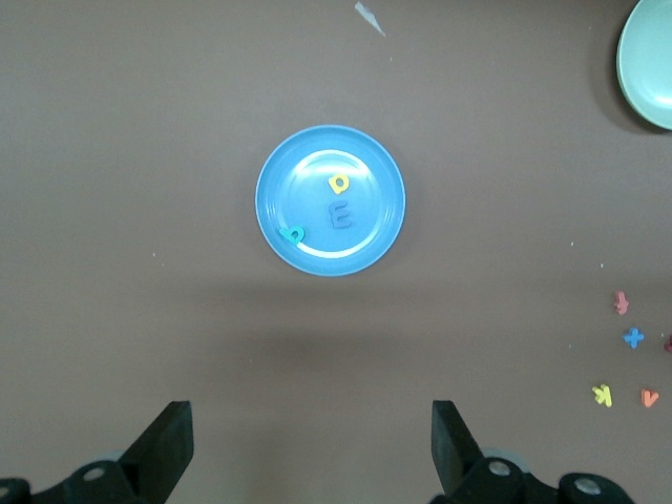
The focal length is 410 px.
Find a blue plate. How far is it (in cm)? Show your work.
Location: (330, 202)
Edges: (277, 147), (383, 253)
Apparent size = √((383 − 277)² + (253 − 147)²) = 150 px
Physical size ≈ 19.8 cm
Distance = focal length × physical size / apparent size = 410 × 19.8 / 150 = 54.1 cm
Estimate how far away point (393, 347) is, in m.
0.595
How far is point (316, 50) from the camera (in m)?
0.531
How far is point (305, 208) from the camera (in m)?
0.553
